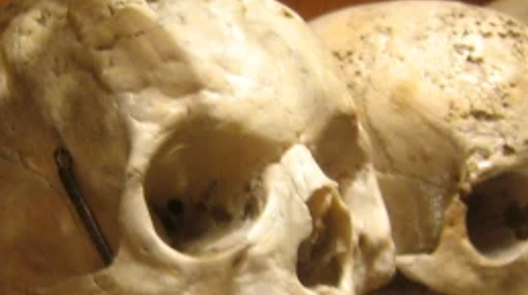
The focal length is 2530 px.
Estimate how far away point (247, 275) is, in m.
0.819
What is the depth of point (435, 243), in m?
0.940
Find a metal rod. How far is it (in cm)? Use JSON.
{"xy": [82, 204], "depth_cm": 83.7}
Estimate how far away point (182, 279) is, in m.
0.814
